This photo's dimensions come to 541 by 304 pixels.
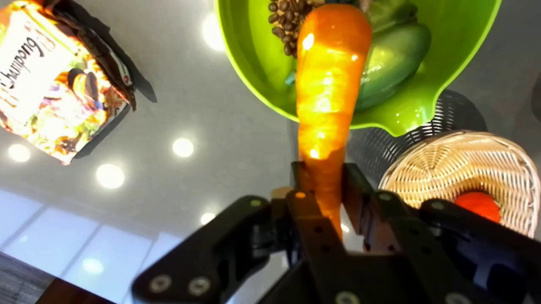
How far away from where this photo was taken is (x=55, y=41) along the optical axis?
0.275m

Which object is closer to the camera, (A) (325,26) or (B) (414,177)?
(A) (325,26)

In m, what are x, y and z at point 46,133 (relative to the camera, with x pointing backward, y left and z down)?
(-0.335, 0.242, -0.021)

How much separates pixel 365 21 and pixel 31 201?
49.3 cm

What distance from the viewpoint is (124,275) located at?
0.499 metres

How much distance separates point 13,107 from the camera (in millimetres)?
323

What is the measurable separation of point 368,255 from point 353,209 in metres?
0.054

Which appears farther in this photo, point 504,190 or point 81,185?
point 81,185

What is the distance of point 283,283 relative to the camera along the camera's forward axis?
0.280ft

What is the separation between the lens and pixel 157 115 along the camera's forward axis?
35.3 centimetres

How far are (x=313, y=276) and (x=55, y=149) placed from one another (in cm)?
36.7

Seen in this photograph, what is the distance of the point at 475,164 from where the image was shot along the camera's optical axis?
0.346 meters

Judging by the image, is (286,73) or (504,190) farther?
(504,190)

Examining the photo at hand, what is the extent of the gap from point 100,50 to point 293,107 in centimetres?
19.2

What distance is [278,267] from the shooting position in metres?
0.464

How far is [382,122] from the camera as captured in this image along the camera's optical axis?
0.250 metres

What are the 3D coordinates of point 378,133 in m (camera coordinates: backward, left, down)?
(-0.347, -0.120, -0.021)

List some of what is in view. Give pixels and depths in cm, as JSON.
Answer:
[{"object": "Champong packet", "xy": [46, 85], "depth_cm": 29.9}, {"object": "orange carrot", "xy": [327, 85], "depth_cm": 14.9}, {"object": "dark green vegetable", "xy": [391, 63], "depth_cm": 21.4}, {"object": "small wicker basket", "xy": [422, 164], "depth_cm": 35.4}]
